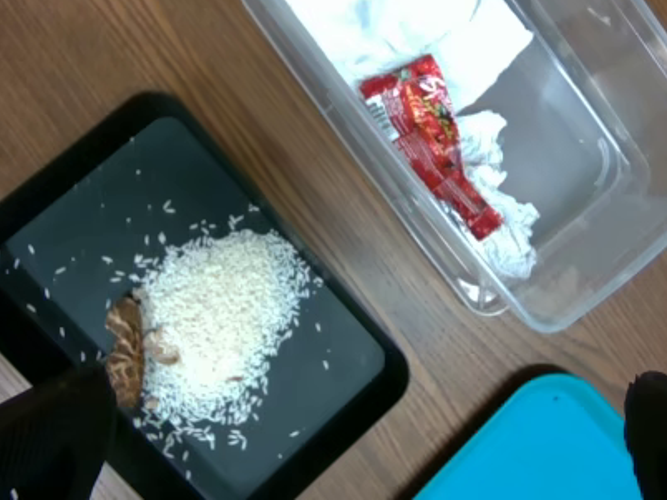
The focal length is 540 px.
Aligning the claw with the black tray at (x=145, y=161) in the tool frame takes 164 mm to the left and 70 mm down.
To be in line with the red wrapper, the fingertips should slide 23 mm to the right.
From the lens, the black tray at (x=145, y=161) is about 383 mm away.
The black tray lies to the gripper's left.
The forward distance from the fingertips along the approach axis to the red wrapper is 304 mm.
